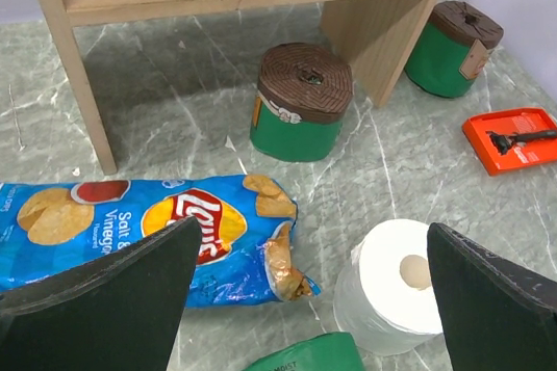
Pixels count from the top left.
to line up with the gripper, the blue chip bag near [52, 227] should go in the frame to the right.
The gripper backs away from the white paper towel roll near [385, 305] by moving to the left.
Vertical direction in the photo, the blue chip bag near [52, 227] to the white paper towel roll near [385, 305]: down.
